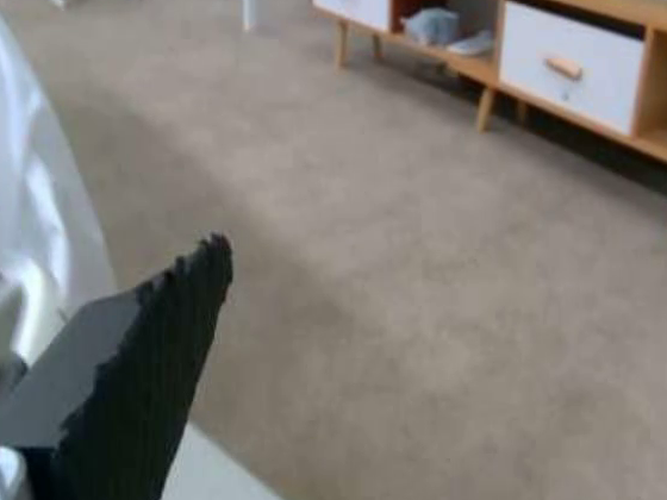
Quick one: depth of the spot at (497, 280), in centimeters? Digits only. 124.0
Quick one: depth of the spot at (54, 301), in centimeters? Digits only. 62.4
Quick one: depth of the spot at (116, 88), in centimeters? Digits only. 215.7
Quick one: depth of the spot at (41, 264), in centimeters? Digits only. 62.9
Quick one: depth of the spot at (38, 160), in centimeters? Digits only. 65.0
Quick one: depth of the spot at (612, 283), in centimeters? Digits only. 121.6
